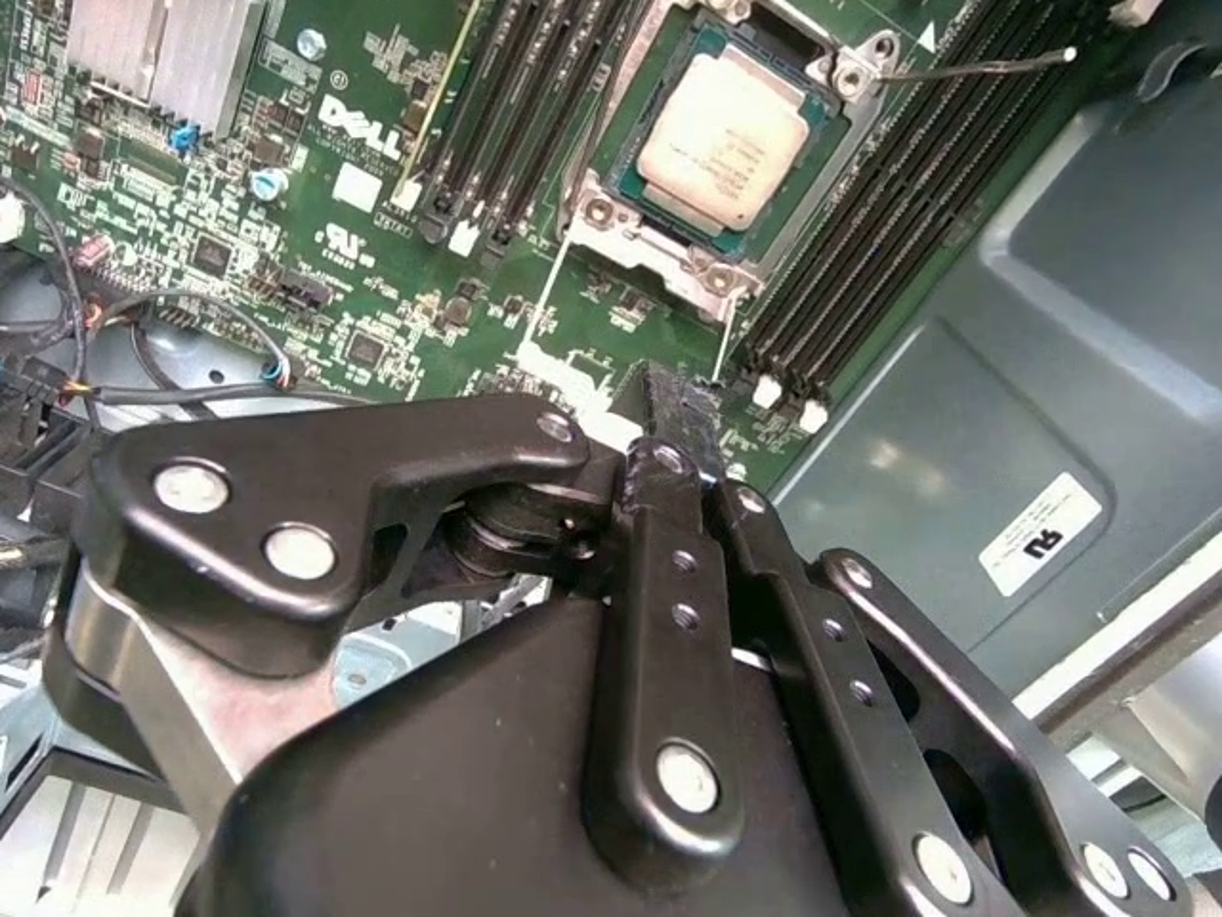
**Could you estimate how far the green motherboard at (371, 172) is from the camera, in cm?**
The camera is 24.1 cm from the green motherboard at (371, 172).

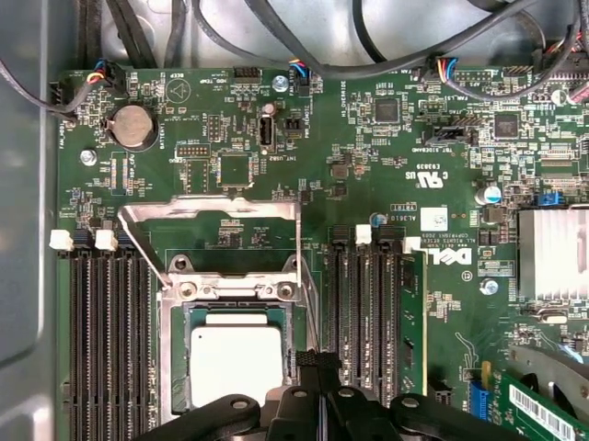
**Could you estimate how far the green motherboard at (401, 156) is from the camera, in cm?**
The camera is 17.7 cm from the green motherboard at (401, 156).

